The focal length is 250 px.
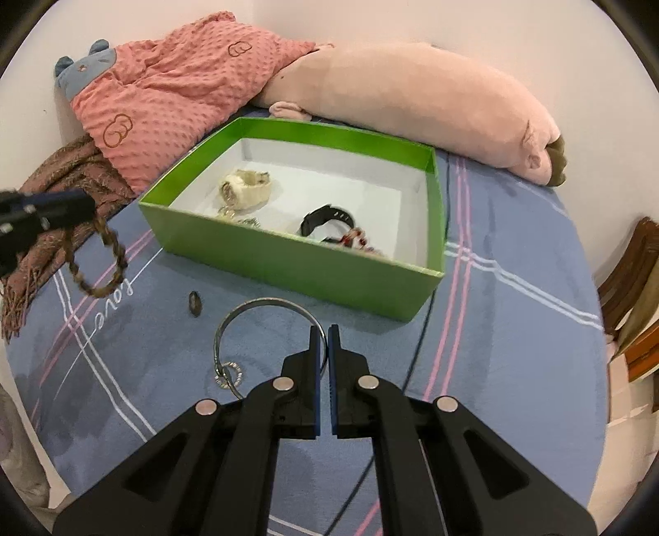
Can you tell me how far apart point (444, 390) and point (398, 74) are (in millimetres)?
486

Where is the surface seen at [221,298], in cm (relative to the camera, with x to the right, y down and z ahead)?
(-9.5, 2.7, 22.0)

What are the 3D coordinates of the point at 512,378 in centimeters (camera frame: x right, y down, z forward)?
(18.2, 10.6, 18.0)

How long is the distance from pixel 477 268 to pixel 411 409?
0.816 ft

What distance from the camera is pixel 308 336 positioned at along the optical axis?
0.669 ft

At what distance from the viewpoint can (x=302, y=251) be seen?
17.7 centimetres

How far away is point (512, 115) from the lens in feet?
0.984

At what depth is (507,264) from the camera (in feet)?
0.866

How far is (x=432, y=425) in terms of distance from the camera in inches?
2.47

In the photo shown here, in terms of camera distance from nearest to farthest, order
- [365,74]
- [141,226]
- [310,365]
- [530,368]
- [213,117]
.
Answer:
[310,365]
[530,368]
[141,226]
[365,74]
[213,117]

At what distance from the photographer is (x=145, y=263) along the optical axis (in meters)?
0.236

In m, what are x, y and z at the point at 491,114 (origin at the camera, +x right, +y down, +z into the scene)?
(0.295, -0.274, 0.316)

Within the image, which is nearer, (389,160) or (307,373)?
(307,373)

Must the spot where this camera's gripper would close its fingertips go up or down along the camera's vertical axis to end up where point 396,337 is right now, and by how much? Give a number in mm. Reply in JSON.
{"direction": "down", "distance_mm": 22}

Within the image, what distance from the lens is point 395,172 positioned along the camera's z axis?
0.314m

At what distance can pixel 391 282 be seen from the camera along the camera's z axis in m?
0.176

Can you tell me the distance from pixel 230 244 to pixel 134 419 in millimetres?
179

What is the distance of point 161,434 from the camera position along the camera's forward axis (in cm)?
4.9

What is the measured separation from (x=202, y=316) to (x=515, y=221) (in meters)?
0.448

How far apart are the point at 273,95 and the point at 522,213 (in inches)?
21.68

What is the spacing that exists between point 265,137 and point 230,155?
0.185ft

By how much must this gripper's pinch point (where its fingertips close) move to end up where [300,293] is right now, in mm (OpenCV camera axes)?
(-24, -15, 98)

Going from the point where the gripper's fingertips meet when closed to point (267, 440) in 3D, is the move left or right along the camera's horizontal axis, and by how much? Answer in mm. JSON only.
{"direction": "left", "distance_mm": 16}

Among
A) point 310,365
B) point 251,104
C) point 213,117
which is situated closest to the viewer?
point 310,365

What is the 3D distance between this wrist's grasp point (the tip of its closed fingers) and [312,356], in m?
0.034

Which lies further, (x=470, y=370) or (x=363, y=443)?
(x=470, y=370)

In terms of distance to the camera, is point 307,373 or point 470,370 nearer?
point 307,373
